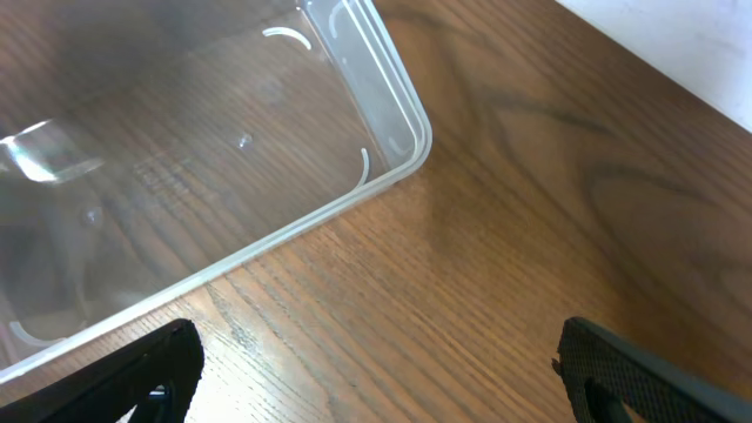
<question>Compute the left/right, up/down and forward/back components of the move to the container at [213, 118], in the hand frame.
1. 12.0 cm right, then 1.6 cm up, then 21.3 cm forward
2. 12.0 cm left, then 1.6 cm up, then 21.3 cm forward</question>
<answer>2</answer>
